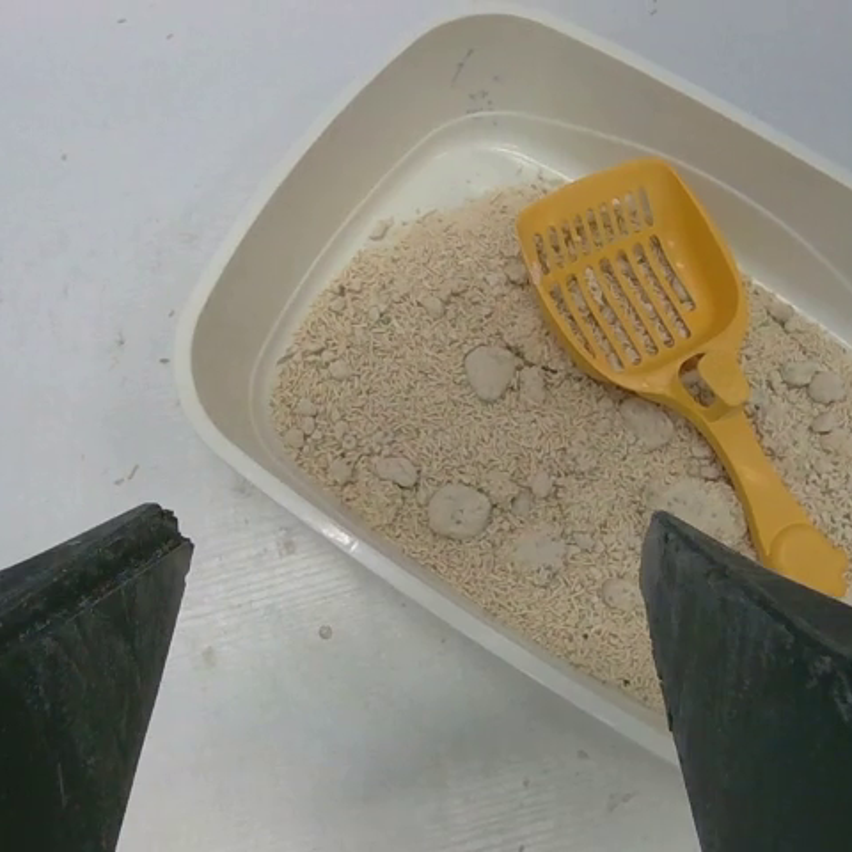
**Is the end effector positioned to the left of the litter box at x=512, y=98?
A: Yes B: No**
A

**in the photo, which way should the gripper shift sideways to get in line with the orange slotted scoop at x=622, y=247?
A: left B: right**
B

